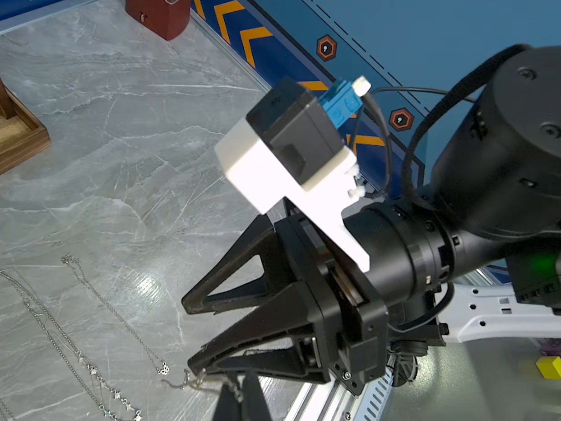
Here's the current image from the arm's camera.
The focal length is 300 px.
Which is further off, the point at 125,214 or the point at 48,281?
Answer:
The point at 125,214
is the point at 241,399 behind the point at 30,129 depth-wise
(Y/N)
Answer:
N
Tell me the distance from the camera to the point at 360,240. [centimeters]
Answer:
18.2 centimeters
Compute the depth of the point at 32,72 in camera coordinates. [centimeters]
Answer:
44.0 centimeters
